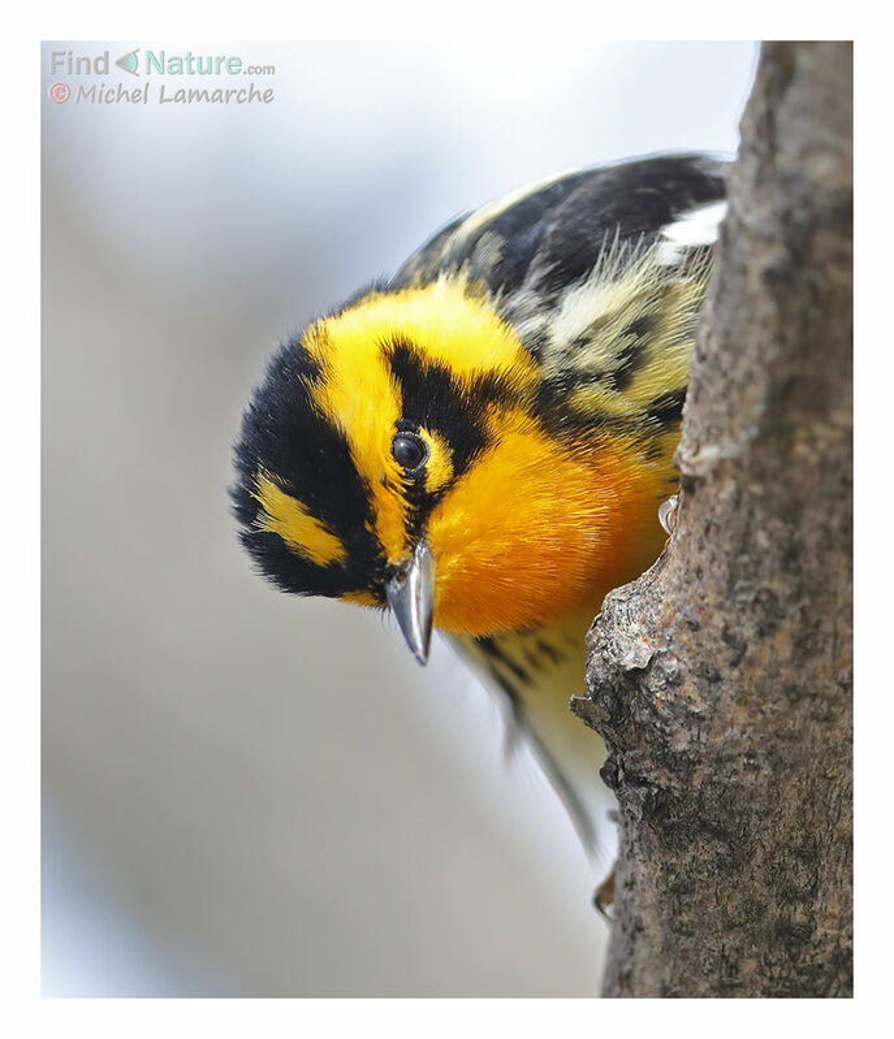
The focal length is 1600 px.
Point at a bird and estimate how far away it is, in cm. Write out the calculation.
Location: (496, 434)
Opposite edges: (407, 643), (610, 164)
Apparent size = √((610 − 407)² + (643 − 164)²) = 520 px
Real size ≈ 4.4 cm
Depth = focal length × real size / apparent size = 1600 × 4.4 / 520 = 13.5 cm
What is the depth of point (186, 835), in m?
0.179
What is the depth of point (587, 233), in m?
0.146
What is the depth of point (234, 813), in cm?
18.8
